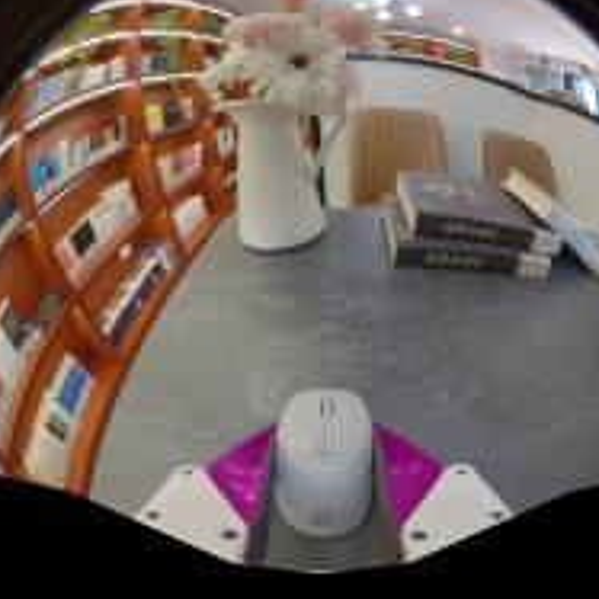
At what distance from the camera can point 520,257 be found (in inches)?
10.67

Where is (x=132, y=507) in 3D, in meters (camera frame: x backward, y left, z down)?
(-0.145, 0.143, 0.165)

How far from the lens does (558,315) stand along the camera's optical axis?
0.227m

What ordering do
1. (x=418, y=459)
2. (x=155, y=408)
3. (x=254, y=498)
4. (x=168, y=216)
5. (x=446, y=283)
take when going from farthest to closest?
(x=168, y=216) > (x=446, y=283) > (x=155, y=408) > (x=418, y=459) > (x=254, y=498)

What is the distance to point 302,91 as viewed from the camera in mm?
212

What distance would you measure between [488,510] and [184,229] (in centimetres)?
215.4

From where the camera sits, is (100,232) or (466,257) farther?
(100,232)

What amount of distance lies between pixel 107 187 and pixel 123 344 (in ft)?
2.998

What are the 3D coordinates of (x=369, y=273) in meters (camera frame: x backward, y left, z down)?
(-0.317, -0.081, -0.031)

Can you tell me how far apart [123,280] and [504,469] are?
72.78 inches

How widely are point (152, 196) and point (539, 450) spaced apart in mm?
1821

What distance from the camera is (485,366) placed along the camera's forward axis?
0.672ft

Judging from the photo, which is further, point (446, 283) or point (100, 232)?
point (100, 232)

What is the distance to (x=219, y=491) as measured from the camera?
0.081 meters

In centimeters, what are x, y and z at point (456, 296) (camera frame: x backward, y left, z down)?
(-27.4, -17.2, -0.6)

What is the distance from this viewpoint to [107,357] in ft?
3.706

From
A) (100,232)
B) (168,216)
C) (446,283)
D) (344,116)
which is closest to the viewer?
(344,116)

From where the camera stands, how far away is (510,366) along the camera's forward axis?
19.8 centimetres

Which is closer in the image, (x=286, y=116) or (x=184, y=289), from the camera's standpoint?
(x=286, y=116)

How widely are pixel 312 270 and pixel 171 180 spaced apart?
1724 mm

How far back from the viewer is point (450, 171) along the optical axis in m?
1.113

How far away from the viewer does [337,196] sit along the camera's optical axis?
134.5 centimetres

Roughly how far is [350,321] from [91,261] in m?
1.355
